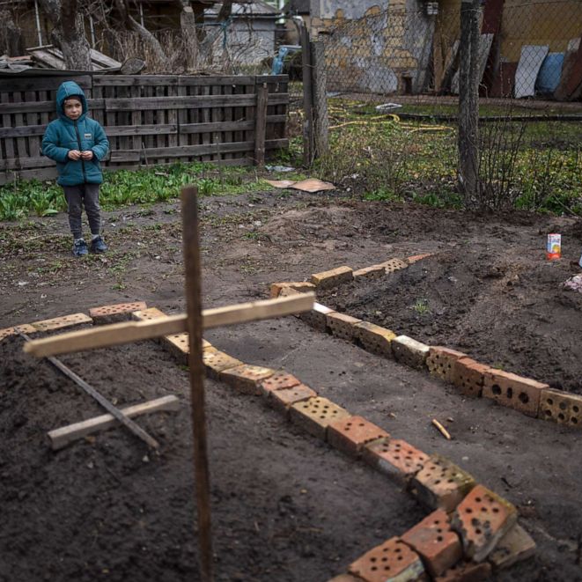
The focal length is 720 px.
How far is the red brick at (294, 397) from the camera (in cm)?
374.2
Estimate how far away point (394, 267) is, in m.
5.945
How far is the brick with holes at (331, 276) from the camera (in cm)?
580.7
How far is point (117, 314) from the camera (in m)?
4.789
